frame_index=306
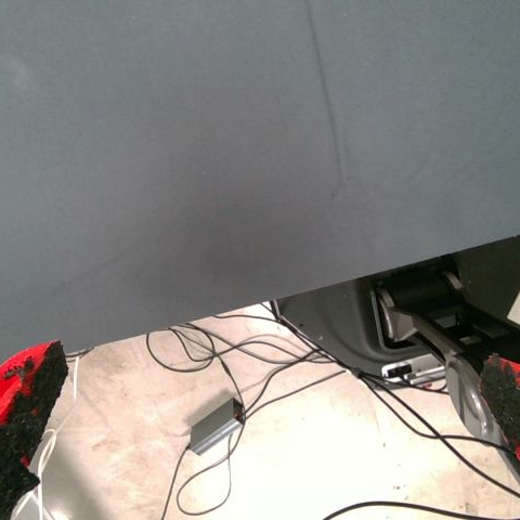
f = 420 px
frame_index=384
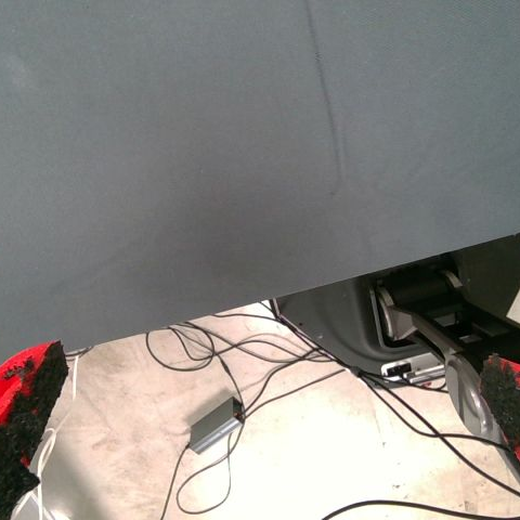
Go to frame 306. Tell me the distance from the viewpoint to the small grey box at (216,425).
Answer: About 1.62 metres.
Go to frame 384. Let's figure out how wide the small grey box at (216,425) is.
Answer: 0.11 metres, roughly.
